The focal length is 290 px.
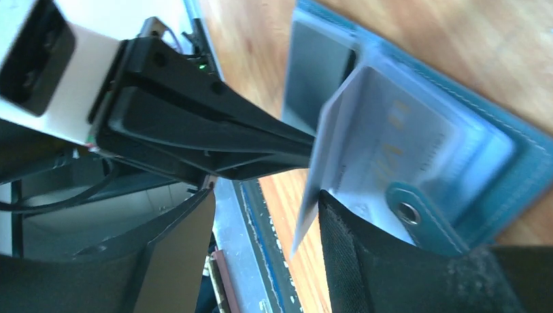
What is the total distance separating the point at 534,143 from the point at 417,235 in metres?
0.06

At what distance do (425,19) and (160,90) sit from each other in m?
0.12

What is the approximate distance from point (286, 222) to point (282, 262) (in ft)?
0.22

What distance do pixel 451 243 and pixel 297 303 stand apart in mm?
242

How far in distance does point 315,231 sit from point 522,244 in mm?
155

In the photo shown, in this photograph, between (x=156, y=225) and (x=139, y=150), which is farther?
(x=139, y=150)

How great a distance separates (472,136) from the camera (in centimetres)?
10.0

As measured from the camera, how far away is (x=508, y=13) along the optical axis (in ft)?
0.29

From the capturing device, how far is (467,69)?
101mm

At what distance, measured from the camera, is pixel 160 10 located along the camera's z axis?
67.1 centimetres

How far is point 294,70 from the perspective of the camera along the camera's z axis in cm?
19.1

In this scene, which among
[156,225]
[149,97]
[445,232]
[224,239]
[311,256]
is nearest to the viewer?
[156,225]

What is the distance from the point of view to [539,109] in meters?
0.09

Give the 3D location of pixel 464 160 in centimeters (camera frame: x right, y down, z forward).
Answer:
(6.8, 0.2, 10.5)

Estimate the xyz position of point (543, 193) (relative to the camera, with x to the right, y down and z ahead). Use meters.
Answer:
(0.081, 0.011, 0.088)

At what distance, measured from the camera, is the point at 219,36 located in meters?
0.39

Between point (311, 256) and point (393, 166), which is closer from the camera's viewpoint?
point (393, 166)

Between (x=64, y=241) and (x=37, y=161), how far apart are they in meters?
4.54

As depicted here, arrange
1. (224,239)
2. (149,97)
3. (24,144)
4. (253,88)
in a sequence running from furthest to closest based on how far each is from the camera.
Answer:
1. (224,239)
2. (253,88)
3. (24,144)
4. (149,97)

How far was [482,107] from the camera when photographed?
3.87 inches

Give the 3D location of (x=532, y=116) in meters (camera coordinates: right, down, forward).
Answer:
(0.077, -0.012, 0.087)

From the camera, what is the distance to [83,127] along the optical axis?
14.7 centimetres

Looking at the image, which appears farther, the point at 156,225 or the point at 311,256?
the point at 311,256
